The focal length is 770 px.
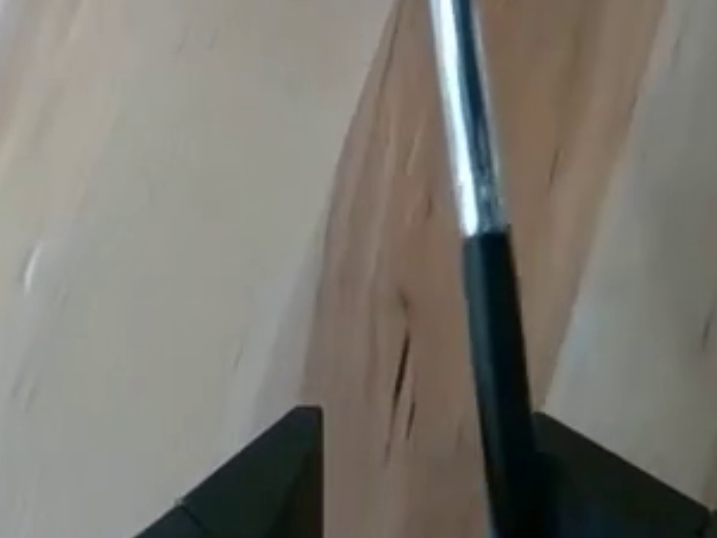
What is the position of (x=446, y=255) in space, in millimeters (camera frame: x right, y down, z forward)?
(14, -2, 126)

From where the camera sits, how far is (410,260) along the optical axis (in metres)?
0.126

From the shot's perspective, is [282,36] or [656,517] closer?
[656,517]

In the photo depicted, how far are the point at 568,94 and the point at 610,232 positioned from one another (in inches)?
0.96

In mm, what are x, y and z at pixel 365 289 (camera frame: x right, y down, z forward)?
(1, 3, 127)

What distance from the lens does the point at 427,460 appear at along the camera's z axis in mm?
119

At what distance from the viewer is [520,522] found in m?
0.094

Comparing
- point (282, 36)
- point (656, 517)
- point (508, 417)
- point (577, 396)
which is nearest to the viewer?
point (656, 517)

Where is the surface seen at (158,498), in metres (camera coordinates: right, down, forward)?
(-0.033, 0.038, 0.124)

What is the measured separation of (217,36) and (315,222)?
1.55 inches

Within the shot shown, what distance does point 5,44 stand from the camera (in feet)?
0.479

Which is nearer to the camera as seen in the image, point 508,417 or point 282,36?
point 508,417

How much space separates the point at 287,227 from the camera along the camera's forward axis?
13.1cm

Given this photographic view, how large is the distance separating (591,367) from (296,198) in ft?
0.182

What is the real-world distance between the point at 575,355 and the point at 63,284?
0.286ft

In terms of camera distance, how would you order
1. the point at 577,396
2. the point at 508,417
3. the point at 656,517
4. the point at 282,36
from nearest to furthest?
1. the point at 656,517
2. the point at 508,417
3. the point at 577,396
4. the point at 282,36

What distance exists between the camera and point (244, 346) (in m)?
0.127

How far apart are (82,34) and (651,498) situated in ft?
0.407

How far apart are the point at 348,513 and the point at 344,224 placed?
0.047 meters

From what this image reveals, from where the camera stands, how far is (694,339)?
0.118 metres

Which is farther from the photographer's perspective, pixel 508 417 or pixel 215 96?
pixel 215 96

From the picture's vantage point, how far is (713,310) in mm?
118

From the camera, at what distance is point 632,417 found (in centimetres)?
11.6
